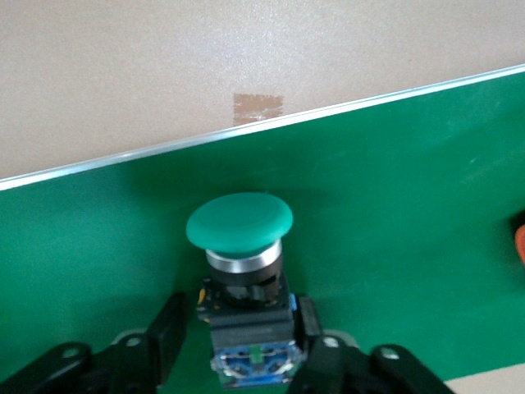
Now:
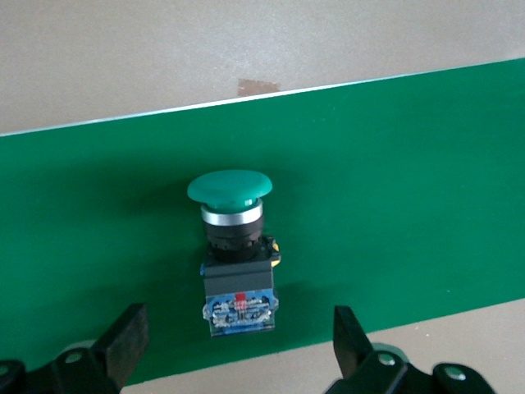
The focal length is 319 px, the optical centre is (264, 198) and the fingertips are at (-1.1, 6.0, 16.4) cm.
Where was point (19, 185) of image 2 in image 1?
out of view
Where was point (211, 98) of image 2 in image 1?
[204, 119]
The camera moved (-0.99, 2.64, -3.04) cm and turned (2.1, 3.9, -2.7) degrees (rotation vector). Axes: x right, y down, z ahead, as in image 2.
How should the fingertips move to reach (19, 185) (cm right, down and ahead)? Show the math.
In image 1: out of view, so can't triangulate
Estimated depth ≈ 15.0 cm
Right of the camera ≈ -11.7 cm
Down from the camera ≈ -0.6 cm
From the fingertips = (right, down, depth) − fingertips = (-11.7, -0.6, 15.0) − (-1.1, 6.0, 16.4) = (-10.6, -6.6, -1.4) cm
If I closed now, would that point be between the fingertips? no
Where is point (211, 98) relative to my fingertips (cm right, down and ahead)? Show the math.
In image 1: (204, 119)
Lens distortion: small
With the camera's turn undone = (204, 119) rotated by (-2.1, -3.9, 2.7) degrees = (185, 127)
Shift in y = 127 − 98 = 29 px
Pixels from centre = 127 − 198 = -71 px
Depth = (focal length × move down − pixels from centre × move ahead) ÷ shift = (319 × 2.64 − (-71) × (-3.04)) ÷ 29 = (842.16 − 215.84) ÷ 29 = 626.32 ÷ 29 = 21.6 cm
Right of the camera = (x − centre x) × depth ÷ focal length = (211 − 264) × 21.6 ÷ 319 = -3.6 cm
Down from the camera = (y − centre y) × depth ÷ focal length = (98 − 198) × 21.6 ÷ 319 = -6.8 cm
From the fingertips = (right, down, depth) − fingertips = (-3.6, -6.8, 21.6) − (-1.1, 6.0, 16.4) = (-2.5, -12.8, 5.2) cm
If I closed now, would that point be between the fingertips? no
